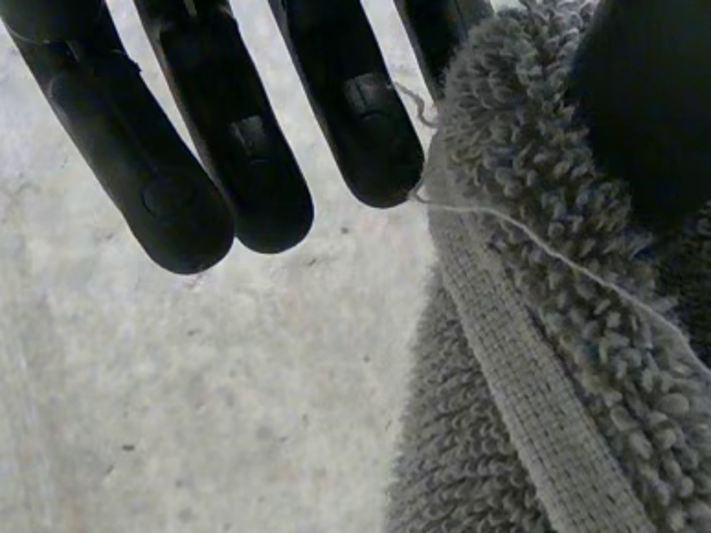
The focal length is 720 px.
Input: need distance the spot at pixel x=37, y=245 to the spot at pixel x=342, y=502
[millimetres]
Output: 383
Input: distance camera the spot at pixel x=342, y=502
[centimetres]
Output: 72.5
